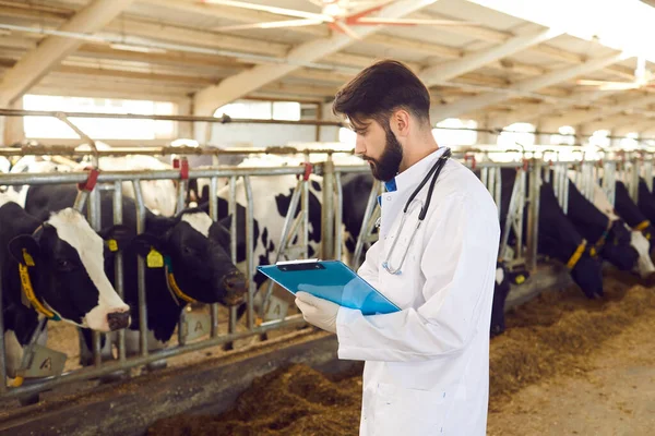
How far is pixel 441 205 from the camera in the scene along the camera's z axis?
166 cm

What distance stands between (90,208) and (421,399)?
245cm

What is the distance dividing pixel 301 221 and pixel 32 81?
733 centimetres

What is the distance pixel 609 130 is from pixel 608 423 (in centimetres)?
2841

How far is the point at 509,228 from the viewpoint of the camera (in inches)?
250

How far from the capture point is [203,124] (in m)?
13.8

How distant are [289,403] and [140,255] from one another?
1232 millimetres

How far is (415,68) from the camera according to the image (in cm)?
1462

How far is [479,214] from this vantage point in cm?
164

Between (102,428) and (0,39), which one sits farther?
(0,39)

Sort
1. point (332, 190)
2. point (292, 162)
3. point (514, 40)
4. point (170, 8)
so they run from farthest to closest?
1. point (514, 40)
2. point (170, 8)
3. point (292, 162)
4. point (332, 190)

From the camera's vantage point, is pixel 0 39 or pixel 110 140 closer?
pixel 0 39

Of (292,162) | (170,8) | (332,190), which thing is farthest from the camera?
(170,8)

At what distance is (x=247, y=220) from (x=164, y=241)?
596mm

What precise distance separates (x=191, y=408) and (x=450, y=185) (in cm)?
252

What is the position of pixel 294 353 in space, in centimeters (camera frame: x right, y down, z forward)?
(-23, 92, 421)

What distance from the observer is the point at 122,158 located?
5879 mm

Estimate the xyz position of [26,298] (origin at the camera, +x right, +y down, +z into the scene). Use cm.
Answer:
(-157, 42, 322)

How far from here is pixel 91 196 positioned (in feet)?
10.9

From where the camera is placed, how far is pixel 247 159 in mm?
7164

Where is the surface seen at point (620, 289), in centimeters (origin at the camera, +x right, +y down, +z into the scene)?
(328, 80, 692)

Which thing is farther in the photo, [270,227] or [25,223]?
[270,227]

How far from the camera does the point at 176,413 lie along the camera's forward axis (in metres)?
3.53
